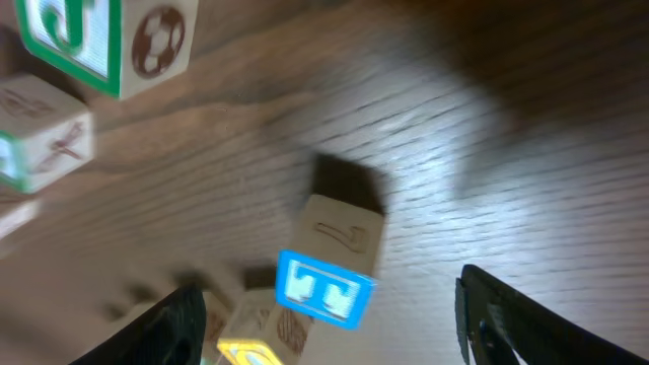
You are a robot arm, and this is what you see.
How far to the left or right of where the gripper is pointing is the block near (x=116, y=42) in inches?
=> left: 2.0 in
how far do I still have to push forward to be even with the block near (x=116, y=42)
In inches, please.
=> 0.5 in
In the wrist cam view, is the block near (x=116, y=42) up or down from where the gripper points, and by how much in inches?
=> up: 2.7 in
